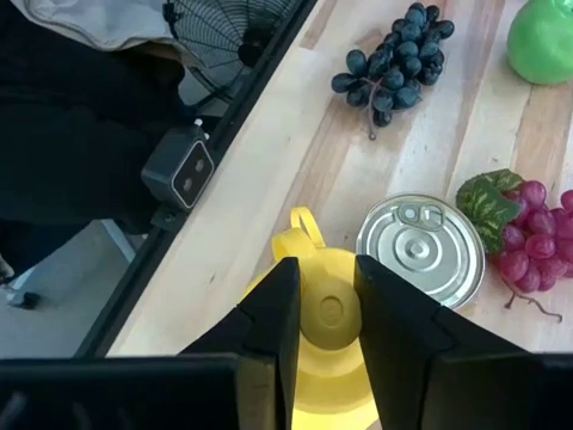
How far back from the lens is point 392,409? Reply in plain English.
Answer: In camera coordinates, point 392,409 has a depth of 0.078 m.
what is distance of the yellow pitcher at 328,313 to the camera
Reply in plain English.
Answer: The estimated depth of the yellow pitcher at 328,313 from the camera is 0.098 m.
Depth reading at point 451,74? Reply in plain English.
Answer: Relative to the camera, point 451,74 sits at a depth of 0.370 m.
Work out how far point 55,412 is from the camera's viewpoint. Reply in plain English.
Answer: The camera sees point 55,412 at a depth of 0.036 m.
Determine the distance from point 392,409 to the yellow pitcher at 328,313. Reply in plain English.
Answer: The real-world distance between point 392,409 and the yellow pitcher at 328,313 is approximately 0.027 m.
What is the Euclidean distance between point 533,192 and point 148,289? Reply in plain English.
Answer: The distance from point 533,192 to point 148,289 is 0.292 m.
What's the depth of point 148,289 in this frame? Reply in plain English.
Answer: Along the camera's viewing axis, point 148,289 is 0.294 m out.
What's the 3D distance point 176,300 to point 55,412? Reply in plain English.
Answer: Straight-line distance, point 176,300 to point 55,412: 0.266 m.
